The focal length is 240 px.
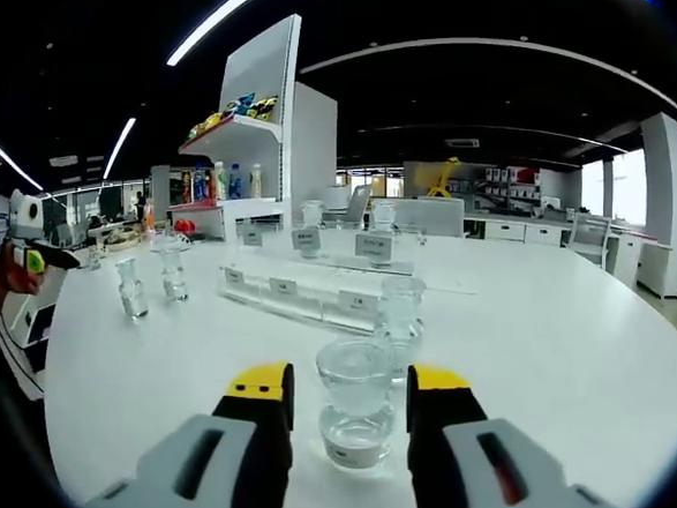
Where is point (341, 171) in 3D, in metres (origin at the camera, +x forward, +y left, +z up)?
(5.474, -0.068, 1.935)

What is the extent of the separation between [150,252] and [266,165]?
0.707m

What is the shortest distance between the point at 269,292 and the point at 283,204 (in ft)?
2.927

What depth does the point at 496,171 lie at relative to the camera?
170.70 inches

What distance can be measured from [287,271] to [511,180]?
560.4 cm

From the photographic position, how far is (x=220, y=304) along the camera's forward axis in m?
0.362

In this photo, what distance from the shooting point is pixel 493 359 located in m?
0.202

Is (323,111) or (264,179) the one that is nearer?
(264,179)

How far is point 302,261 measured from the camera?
36.2 centimetres

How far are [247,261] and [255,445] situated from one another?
14.87 inches

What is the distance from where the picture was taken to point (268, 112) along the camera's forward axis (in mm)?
1063

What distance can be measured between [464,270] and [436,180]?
7.155ft

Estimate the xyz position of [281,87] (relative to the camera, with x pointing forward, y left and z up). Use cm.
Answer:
(102.7, 31.0, 86.6)

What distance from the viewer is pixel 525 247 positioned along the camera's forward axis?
0.715 metres

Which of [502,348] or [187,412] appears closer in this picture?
[187,412]

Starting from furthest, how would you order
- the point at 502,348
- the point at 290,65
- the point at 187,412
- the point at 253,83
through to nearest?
the point at 253,83
the point at 290,65
the point at 502,348
the point at 187,412

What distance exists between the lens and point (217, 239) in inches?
37.25

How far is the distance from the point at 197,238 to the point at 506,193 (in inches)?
219.16

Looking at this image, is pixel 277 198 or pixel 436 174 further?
pixel 436 174

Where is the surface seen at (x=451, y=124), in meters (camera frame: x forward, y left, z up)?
(4.015, -2.253, 2.632)

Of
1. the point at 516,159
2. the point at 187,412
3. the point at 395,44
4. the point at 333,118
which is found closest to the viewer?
the point at 187,412

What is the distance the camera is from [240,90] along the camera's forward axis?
1.201m

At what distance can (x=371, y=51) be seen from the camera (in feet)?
6.857
